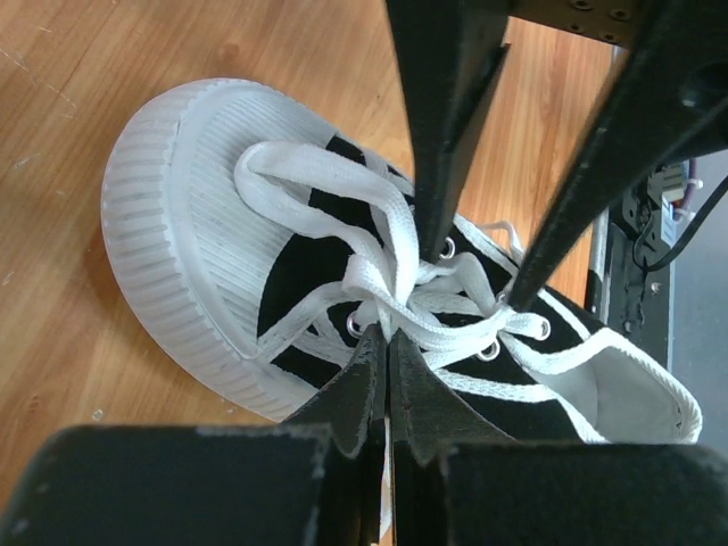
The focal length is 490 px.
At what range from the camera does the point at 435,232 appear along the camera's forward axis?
0.443 ft

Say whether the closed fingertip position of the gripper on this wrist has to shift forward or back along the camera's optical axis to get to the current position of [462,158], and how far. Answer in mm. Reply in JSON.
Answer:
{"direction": "back", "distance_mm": 23}

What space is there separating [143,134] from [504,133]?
0.216 metres

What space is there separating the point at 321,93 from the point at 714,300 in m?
0.475

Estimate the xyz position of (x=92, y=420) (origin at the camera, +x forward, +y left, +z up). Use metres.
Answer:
(0.146, 0.078, -0.043)

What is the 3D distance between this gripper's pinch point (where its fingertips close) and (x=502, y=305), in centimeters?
4.2

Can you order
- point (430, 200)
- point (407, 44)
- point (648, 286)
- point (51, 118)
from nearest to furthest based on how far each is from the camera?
point (407, 44) < point (430, 200) < point (51, 118) < point (648, 286)

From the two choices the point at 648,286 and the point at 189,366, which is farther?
the point at 648,286

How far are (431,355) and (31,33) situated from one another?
0.150 meters

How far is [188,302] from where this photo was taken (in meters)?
0.131

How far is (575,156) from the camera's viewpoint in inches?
4.17

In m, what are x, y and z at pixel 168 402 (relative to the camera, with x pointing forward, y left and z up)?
(0.159, 0.061, -0.041)

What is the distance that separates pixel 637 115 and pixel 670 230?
40.4 centimetres

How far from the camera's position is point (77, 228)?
150 millimetres

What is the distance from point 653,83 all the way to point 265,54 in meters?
0.154

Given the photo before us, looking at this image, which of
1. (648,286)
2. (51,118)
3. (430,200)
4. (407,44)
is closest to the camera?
(407,44)

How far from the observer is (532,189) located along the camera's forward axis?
0.301 metres

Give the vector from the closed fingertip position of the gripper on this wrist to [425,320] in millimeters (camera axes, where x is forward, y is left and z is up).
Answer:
(5, -12, 4)

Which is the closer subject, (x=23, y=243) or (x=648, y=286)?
(x=23, y=243)

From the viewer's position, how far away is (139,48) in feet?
0.550

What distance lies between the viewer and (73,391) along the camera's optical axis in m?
0.144

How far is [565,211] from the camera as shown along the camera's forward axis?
0.112 metres

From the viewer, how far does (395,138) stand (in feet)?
0.769

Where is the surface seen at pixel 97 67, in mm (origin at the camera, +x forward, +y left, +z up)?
(159, 84, 65)

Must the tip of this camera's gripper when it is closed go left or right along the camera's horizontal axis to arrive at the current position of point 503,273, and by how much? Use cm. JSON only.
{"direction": "right", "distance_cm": 4.3}

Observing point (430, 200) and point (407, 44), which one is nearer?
point (407, 44)
